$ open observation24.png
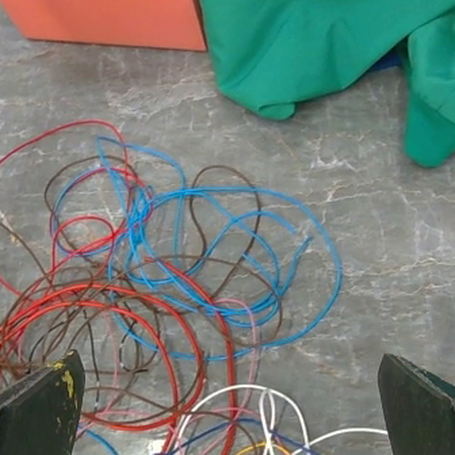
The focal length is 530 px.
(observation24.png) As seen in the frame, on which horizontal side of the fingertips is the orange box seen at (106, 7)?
left

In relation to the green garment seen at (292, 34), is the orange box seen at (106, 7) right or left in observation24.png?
left

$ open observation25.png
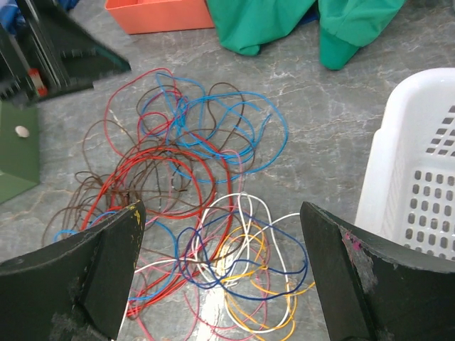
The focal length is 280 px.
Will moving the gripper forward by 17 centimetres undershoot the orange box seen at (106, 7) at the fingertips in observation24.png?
yes

